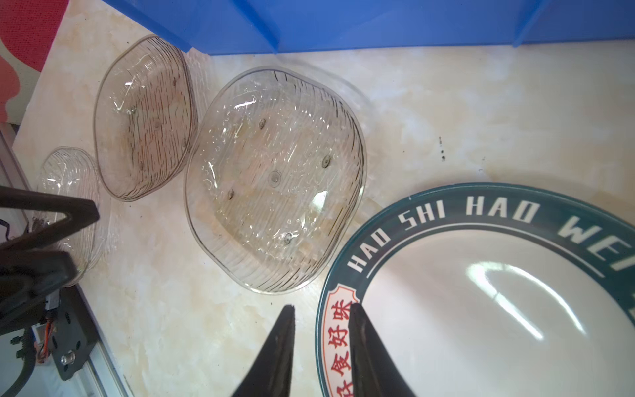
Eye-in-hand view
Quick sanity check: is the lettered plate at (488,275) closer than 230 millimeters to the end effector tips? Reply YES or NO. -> YES
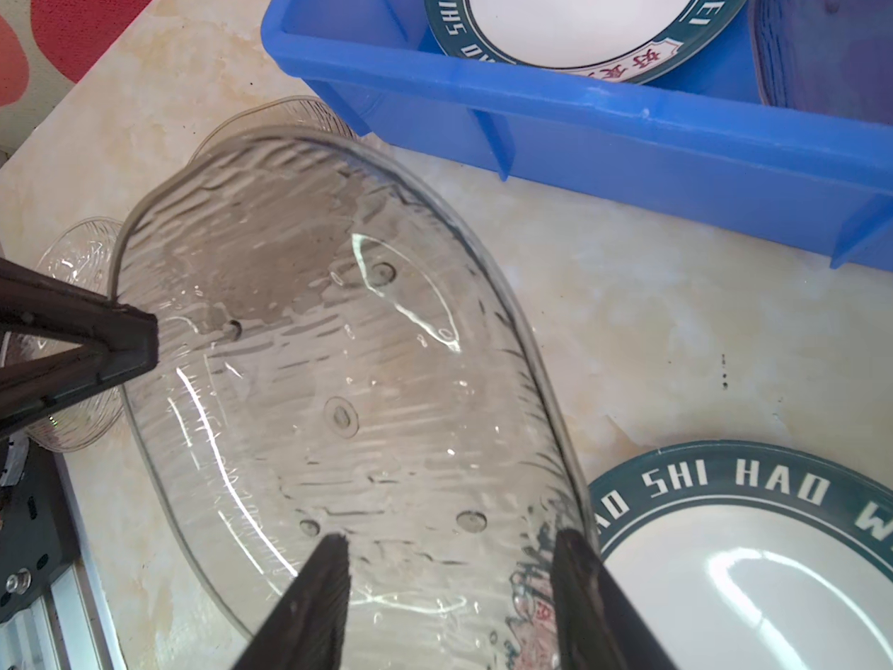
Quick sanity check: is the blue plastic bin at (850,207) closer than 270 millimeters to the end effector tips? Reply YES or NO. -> YES
